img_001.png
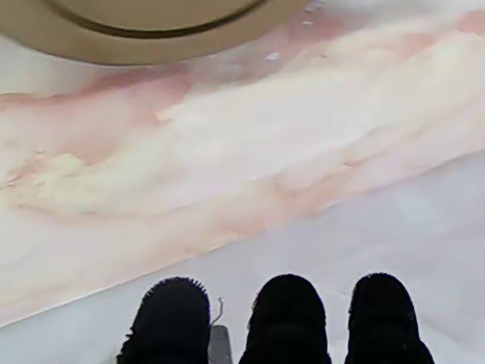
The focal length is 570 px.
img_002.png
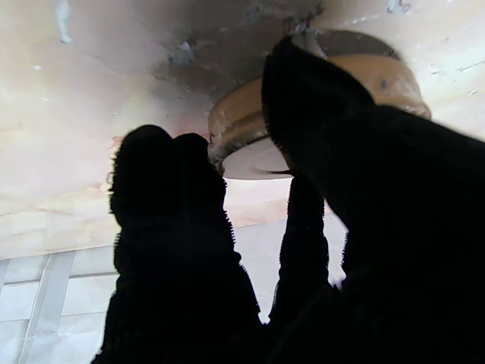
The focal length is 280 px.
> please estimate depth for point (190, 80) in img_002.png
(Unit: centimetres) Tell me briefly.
Maybe 10 cm.
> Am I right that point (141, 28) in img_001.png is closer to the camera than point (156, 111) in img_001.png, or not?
yes
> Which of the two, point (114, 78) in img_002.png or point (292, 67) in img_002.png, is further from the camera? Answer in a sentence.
Point (114, 78) in img_002.png is further.
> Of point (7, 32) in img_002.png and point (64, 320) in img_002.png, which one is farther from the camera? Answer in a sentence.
Point (64, 320) in img_002.png lies farther out.
